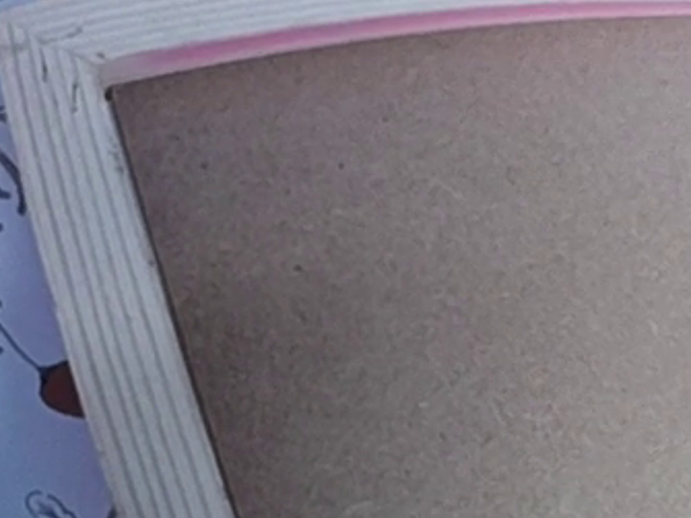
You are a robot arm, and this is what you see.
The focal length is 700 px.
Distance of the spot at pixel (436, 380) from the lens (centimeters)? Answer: ~11.2 centimeters
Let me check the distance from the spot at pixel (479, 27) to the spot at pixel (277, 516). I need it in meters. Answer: ~0.096 meters
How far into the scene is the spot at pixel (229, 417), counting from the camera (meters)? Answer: ~0.101 meters
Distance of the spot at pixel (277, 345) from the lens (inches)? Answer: ~4.2 inches
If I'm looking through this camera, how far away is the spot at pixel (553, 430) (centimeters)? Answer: ~11.6 centimeters
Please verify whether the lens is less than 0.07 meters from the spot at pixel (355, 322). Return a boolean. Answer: false
